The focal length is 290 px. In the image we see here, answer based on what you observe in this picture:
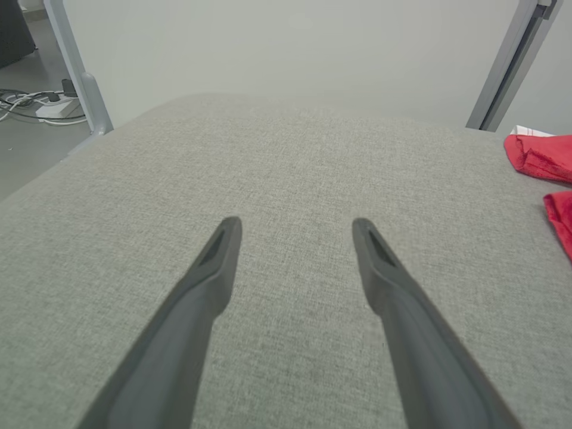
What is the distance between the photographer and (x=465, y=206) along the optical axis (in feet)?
0.704

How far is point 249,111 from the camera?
0.355 m

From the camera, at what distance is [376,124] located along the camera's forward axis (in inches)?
12.95

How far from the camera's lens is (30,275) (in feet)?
0.604

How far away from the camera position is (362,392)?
0.131 meters

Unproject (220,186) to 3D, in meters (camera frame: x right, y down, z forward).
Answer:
(-0.052, -0.022, 0.237)

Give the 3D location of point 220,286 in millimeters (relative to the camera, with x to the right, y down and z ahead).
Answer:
(-18, 20, 82)

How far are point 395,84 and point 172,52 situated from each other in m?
0.526

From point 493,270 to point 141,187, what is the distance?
259mm

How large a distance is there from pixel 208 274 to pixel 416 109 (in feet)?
2.178

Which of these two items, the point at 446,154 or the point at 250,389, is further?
the point at 446,154

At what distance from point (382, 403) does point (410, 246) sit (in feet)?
0.311

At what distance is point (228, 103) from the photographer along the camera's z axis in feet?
1.249

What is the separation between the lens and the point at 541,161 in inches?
9.57

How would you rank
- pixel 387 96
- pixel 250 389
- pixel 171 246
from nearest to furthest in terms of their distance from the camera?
pixel 250 389 < pixel 171 246 < pixel 387 96

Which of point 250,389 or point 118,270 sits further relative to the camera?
point 118,270

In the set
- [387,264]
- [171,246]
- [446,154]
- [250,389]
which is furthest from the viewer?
[446,154]

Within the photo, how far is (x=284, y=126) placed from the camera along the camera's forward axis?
12.69 inches

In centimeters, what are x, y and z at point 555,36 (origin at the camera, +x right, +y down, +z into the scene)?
(47.8, -31.7, 45.7)

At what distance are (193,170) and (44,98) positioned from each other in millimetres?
1357

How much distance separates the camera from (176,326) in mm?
69

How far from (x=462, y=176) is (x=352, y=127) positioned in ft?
0.414

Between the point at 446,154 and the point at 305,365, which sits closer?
the point at 305,365
